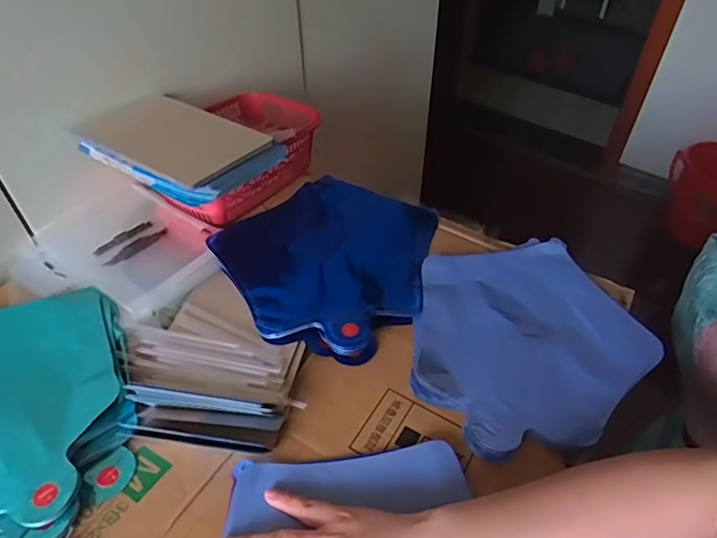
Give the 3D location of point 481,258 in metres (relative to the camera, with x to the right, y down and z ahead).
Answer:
(0.142, -0.012, 0.572)

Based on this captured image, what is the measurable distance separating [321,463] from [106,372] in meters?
0.204

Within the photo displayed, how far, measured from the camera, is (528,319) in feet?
1.674

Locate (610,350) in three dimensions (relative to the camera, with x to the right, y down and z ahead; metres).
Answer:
(0.253, 0.082, 0.488)

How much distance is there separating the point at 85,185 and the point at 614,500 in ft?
2.146

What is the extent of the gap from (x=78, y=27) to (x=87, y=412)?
0.493 meters

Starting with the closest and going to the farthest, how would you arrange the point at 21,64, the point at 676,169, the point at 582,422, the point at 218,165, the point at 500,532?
1. the point at 500,532
2. the point at 582,422
3. the point at 218,165
4. the point at 21,64
5. the point at 676,169

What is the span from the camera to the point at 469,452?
0.414m

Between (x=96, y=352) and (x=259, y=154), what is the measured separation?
245mm

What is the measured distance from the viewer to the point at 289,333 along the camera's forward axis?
48.0cm

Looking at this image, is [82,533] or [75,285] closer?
[82,533]

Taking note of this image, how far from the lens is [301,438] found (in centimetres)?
42.3

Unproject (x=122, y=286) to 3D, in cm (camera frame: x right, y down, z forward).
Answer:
(-23.9, 1.8, 54.1)

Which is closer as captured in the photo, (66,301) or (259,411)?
(259,411)

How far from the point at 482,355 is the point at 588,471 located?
151mm

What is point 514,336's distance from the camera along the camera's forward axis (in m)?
0.493

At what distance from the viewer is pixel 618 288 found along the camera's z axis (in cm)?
55.7

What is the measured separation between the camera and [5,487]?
15.34 inches

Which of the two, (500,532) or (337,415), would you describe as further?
(337,415)

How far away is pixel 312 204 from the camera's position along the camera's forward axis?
0.666 meters

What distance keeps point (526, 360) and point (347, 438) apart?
18.2 centimetres

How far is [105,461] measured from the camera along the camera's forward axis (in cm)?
41.3

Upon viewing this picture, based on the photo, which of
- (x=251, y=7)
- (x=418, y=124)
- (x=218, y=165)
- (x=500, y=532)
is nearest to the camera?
(x=500, y=532)
